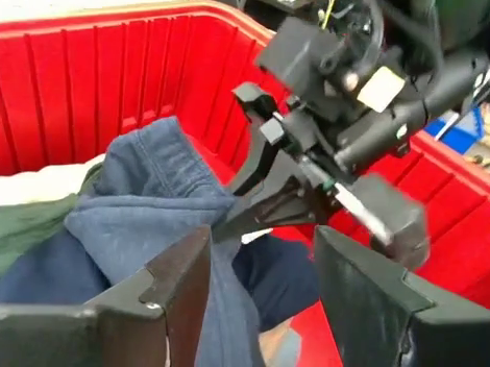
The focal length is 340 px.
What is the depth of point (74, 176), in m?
0.343
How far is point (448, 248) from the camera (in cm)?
32.9
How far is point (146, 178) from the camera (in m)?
0.274
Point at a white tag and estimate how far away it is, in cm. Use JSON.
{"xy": [380, 91], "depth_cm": 17.8}
